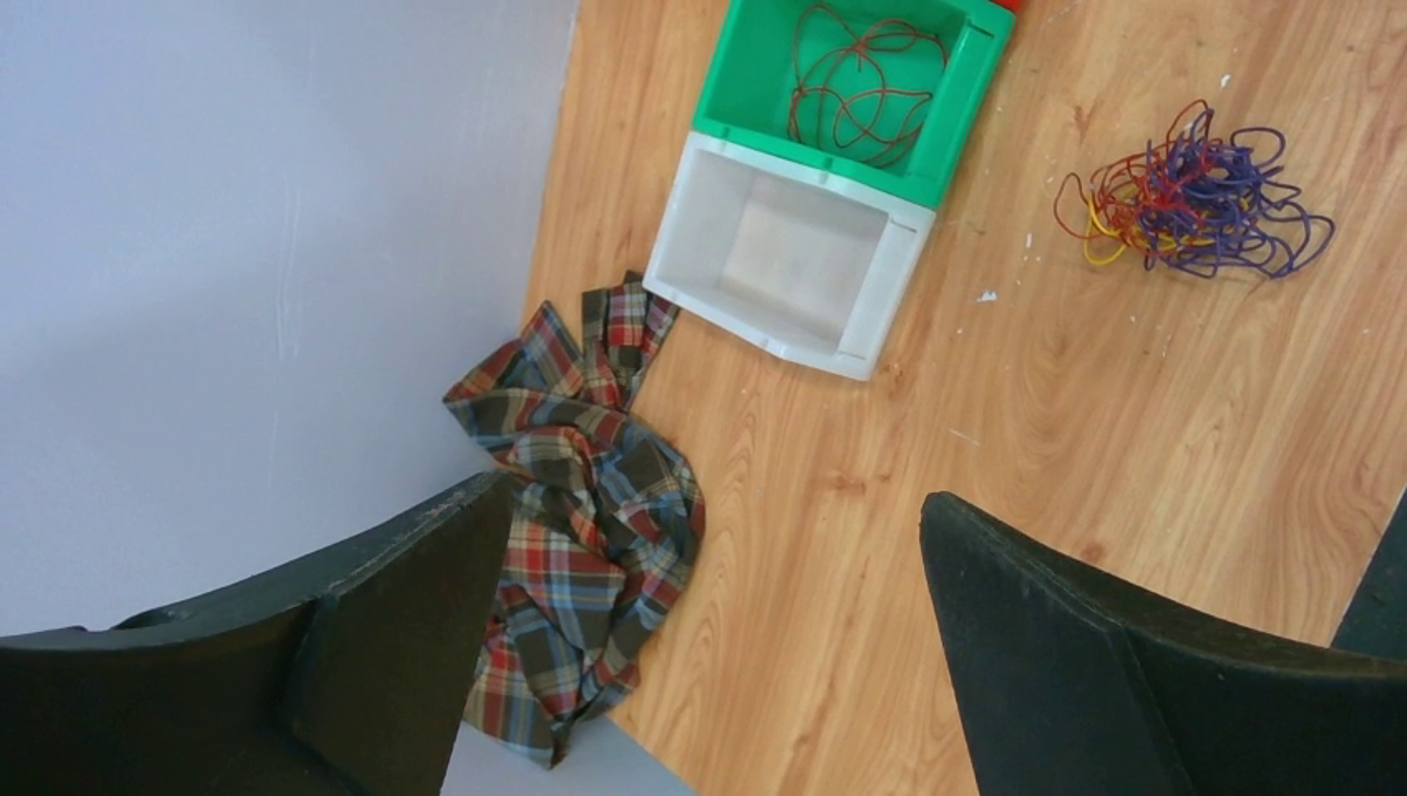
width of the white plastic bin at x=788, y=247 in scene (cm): 11.9
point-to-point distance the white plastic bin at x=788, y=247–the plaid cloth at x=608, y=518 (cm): 29.0
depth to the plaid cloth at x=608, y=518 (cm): 65.4
